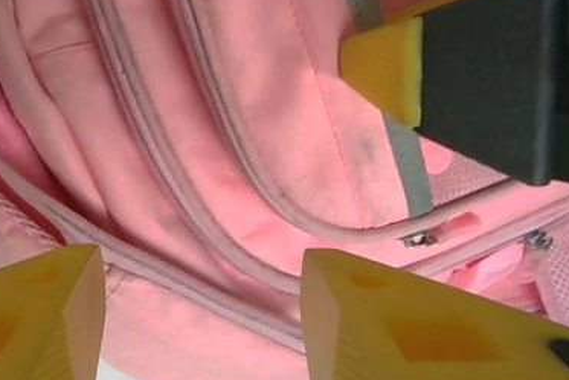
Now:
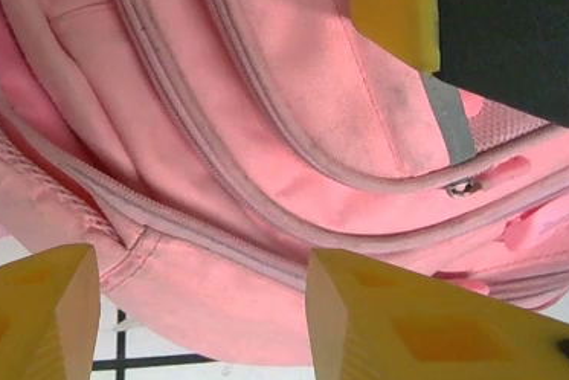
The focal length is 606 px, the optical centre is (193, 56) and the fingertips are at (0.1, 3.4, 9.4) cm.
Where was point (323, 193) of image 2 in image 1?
[286, 239]
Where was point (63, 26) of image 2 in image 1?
[43, 64]
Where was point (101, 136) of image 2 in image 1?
[74, 174]
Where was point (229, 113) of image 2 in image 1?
[201, 158]
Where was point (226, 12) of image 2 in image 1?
[206, 61]
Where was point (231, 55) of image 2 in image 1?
[207, 103]
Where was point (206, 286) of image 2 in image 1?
[165, 323]
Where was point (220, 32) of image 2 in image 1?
[198, 80]
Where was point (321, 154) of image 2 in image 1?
[288, 203]
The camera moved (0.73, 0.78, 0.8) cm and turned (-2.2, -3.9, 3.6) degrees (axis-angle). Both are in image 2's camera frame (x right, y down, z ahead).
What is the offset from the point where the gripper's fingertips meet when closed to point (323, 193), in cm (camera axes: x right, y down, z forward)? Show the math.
Same point in image 1: (286, 239)
Lens distortion: small
Corrected for the turn = (286, 239) rotated by (2.2, 3.9, -3.6) degrees = (338, 209)
Disparity in y = 209 − 193 = 16 px
Pixels from centre = 209 − 56 = 153 px
Depth = (focal length × move down − pixels from centre × move ahead) ÷ disparity = (606 × 0.78 − 153 × 0.8) ÷ 16 = (472.68 − 122.4) ÷ 16 = 350.28 ÷ 16 = 21.9 cm
Right of the camera = (x − centre x) × depth ÷ focal length = (323 − 193) × 21.9 ÷ 606 = 4.7 cm
Down from the camera = (y − centre y) × depth ÷ focal length = (193 − 56) × 21.9 ÷ 606 = 5.0 cm
From the fingertips = (right, down, depth) − fingertips = (4.7, 5.0, 21.9) − (0.1, 3.4, 9.4) = (4.6, 1.6, 12.5) cm
Would closing now pinch that exact spot? no
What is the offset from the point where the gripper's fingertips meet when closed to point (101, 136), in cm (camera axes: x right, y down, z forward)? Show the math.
Same point in image 1: (74, 174)
Lens distortion: small
Corrected for the turn = (74, 174) rotated by (2.2, 3.9, -3.6) degrees = (124, 155)
Disparity in x = 124 − 101 = 23 px
Pixels from centre = 124 − 193 = -69 px
Depth = (focal length × move right − pixels from centre × move ahead) ÷ disparity = (606 × 0.73 − (-69) × 0.8) ÷ 23 = (442.38 − (-55.2)) ÷ 23 = 497.58 ÷ 23 = 21.6 cm
Right of the camera = (x − centre x) × depth ÷ focal length = (101 − 193) × 21.6 ÷ 606 = -3.3 cm
Down from the camera = (y − centre y) × depth ÷ focal length = (136 − 56) × 21.6 ÷ 606 = 2.9 cm
From the fingertips = (right, down, depth) − fingertips = (-3.3, 2.9, 21.6) − (0.1, 3.4, 9.4) = (-3.4, -0.5, 12.2) cm
Would closing now pinch that exact spot? no
